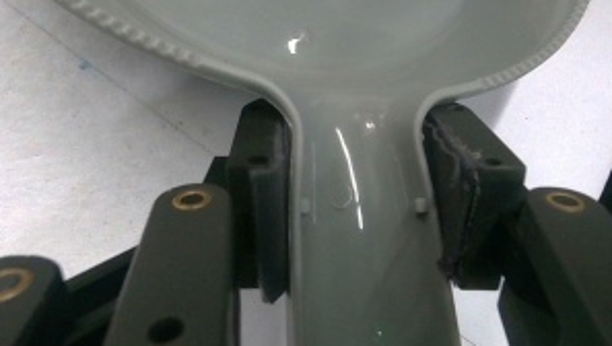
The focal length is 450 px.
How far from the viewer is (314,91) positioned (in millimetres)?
109

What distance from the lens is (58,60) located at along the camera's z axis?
0.122m

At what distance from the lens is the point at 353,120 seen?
0.332 feet

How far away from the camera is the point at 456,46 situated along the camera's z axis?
12.9 centimetres

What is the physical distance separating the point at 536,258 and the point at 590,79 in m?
0.129

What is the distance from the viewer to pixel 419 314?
0.083 metres

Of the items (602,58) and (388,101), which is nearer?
(388,101)

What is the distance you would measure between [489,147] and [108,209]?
0.093 m

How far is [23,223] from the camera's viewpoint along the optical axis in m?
0.112

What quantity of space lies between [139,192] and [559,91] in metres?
0.147

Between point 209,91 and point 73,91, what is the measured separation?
35 millimetres

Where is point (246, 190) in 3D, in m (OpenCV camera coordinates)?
(-0.011, 0.003, 0.081)

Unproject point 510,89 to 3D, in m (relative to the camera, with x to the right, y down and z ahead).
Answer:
(0.072, -0.030, 0.155)

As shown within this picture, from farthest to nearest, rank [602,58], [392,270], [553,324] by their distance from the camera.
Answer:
[602,58] → [392,270] → [553,324]

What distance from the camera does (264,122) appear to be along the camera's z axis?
0.320 ft

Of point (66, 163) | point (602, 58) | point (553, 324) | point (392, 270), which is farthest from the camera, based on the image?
point (602, 58)

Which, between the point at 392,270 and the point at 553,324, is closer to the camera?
the point at 553,324

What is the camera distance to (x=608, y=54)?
170mm

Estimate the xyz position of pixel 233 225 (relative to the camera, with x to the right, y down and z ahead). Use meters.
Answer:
(-0.012, 0.009, 0.074)

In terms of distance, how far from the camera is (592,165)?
6.19 inches

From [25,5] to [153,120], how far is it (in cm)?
4.6

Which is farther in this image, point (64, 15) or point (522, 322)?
point (64, 15)
